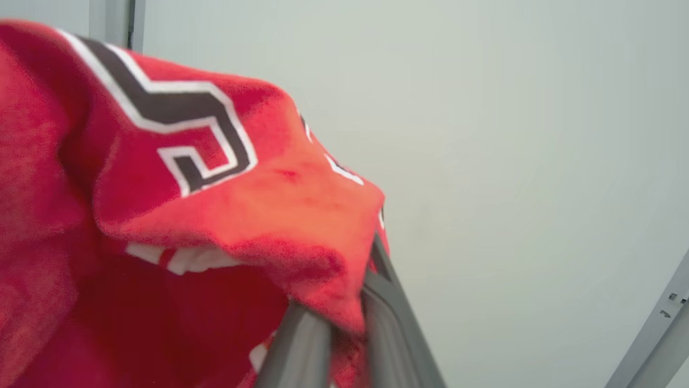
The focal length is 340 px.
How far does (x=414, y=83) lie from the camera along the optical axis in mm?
505

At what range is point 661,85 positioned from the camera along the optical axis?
426 mm

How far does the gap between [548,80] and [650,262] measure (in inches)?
11.95

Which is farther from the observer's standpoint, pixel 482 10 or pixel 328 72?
pixel 328 72

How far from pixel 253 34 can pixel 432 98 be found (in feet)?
1.01

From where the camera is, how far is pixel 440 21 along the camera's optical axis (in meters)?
0.47

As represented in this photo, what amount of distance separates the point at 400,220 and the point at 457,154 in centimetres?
14.1

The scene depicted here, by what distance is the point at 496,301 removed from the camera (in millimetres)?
553

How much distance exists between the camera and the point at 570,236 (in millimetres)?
502

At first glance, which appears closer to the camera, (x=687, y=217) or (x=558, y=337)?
(x=687, y=217)

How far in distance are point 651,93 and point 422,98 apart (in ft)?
0.96

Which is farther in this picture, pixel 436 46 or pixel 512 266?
pixel 512 266

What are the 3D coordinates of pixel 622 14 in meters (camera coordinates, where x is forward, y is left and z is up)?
(0.412, -0.344, 0.222)

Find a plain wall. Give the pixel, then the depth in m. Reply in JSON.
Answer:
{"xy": [551, 127], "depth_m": 0.473}

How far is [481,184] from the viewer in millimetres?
520

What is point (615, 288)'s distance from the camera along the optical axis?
0.50 metres

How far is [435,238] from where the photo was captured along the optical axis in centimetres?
55.9

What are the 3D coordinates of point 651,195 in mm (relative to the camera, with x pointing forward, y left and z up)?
(462, -426, -2)
